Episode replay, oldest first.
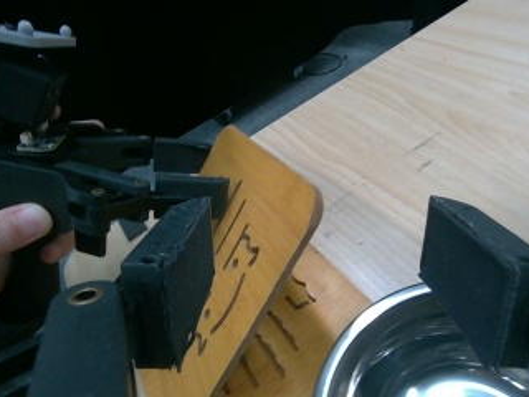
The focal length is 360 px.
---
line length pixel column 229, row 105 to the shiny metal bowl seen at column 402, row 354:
129.6 centimeters.
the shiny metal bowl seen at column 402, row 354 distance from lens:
17.6 centimeters.
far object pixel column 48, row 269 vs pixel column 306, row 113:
Pixel column 306, row 113.
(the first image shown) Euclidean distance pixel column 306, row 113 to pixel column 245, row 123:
112.8 centimeters.
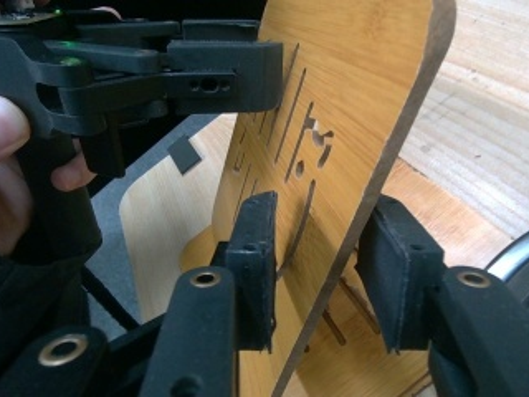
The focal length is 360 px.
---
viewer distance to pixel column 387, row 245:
7.6 centimeters.
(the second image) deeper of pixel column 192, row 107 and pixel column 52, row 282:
Pixel column 52, row 282.
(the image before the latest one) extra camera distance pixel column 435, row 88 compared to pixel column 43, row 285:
12.5 centimeters.
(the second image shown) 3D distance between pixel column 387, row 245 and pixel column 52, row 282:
16.1 centimeters.
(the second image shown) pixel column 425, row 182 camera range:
17.5 centimeters.
